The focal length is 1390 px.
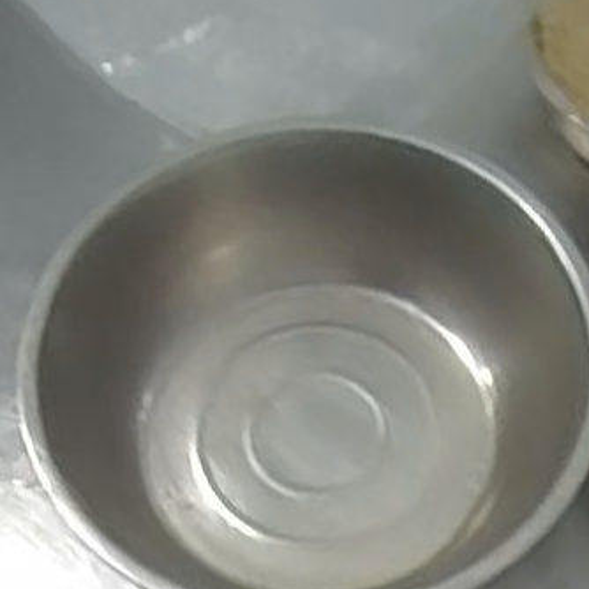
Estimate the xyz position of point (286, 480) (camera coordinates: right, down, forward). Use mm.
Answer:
(-4, 96, 713)

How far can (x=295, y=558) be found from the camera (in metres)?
0.684

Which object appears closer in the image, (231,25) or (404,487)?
(404,487)

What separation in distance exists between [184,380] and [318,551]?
11.4 centimetres

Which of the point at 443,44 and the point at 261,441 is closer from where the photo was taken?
the point at 261,441

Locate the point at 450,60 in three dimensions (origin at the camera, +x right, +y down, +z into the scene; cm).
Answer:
(9.2, -13.7, 82.6)

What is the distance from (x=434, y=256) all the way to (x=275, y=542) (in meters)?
0.173

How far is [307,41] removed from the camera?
2.710ft

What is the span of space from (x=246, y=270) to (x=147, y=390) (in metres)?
0.083

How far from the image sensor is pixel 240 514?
2.307 ft

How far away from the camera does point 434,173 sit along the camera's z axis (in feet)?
2.359

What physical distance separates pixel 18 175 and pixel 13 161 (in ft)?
0.058

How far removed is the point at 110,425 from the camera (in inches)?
27.51

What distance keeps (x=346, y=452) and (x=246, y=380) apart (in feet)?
0.219

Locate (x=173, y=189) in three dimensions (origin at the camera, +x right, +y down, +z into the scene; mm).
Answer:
(-61, -53, 708)

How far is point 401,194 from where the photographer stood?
733 mm

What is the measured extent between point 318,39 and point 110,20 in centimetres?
13.8

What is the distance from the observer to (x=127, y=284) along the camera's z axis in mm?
708

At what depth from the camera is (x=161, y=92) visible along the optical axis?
843mm

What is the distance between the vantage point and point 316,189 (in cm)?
72.9

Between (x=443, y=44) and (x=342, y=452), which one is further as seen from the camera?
(x=443, y=44)
